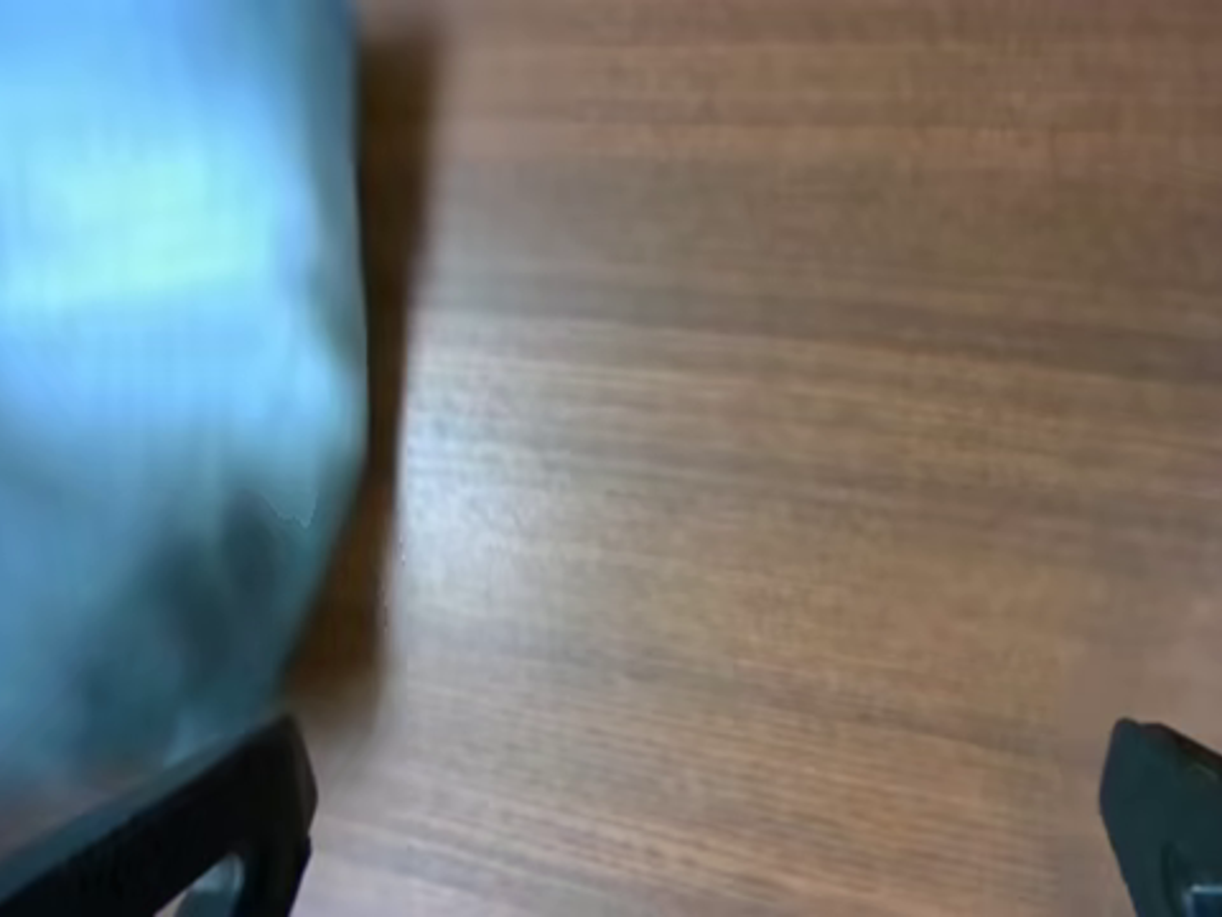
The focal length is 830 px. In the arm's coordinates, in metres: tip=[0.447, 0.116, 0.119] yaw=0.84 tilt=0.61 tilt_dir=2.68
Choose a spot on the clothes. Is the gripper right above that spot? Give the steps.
Clothes: pixel (98, 383)
Spot straight below the gripper: (817, 661)
Error right in the picture: about -0.240 m
Error up in the picture: about 0.087 m
Picture right, in the arm's axes = (cos(yaw), sin(yaw)) = (cos(0.84), sin(0.84)) = (0.667, 0.745)
Picture up, in the arm's axes = (-sin(yaw), cos(yaw)) = (-0.745, 0.667)
Move = error right * picture right + error up * picture up = -0.240 * (0.667, 0.745) + 0.087 * (-0.745, 0.667) = (-0.225, -0.121) m
Goal = tip + move = (0.447, 0.116) + (-0.225, -0.121) = (0.222, -0.005) m
Distance to move = sqrt((-0.225)^2 + (-0.121)^2) = 0.255 m
Lined up (within 0.02 m)? 0.255 >= 0.02, so no
